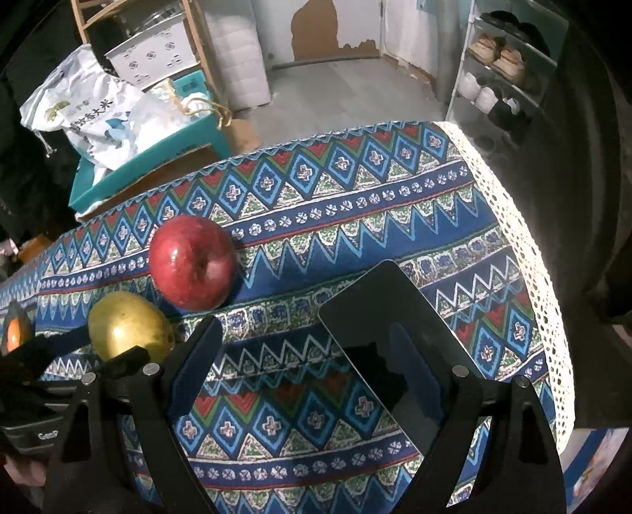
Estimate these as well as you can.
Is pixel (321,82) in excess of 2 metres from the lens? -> no
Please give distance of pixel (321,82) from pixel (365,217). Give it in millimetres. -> 1161 millimetres
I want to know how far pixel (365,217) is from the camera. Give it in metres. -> 0.210 metres
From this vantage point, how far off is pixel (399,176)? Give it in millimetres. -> 216 millimetres
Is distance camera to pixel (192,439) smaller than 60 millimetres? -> no
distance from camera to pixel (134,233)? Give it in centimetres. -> 21.8 centimetres
